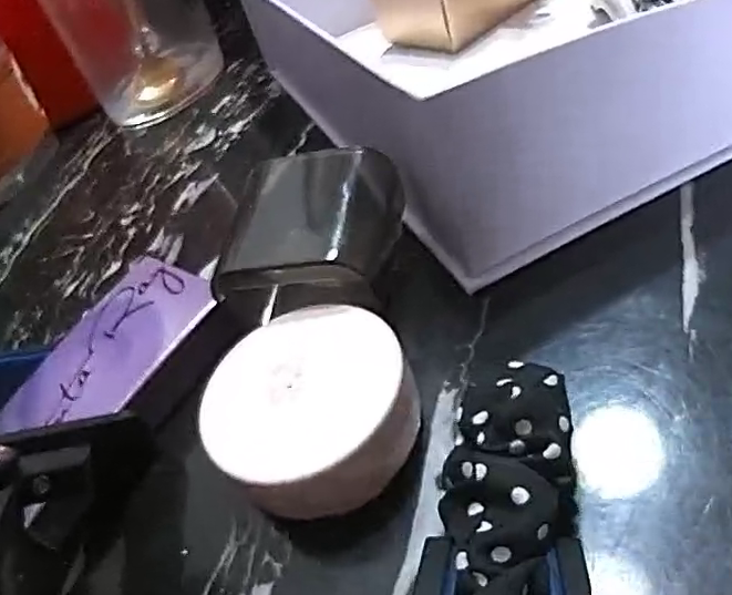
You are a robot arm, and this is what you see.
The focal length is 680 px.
The distance from the camera to the spot at pixel [673, 262] comes out to 168 mm.
The distance from the camera to the spot at pixel [311, 373] is 150 mm.
The Euclidean distance from the spot at pixel [673, 262] to the spot at pixel [428, 199] measures 68 mm.
The distance from the spot at pixel [251, 225] to the spot at pixel [311, 373] is 47 mm.
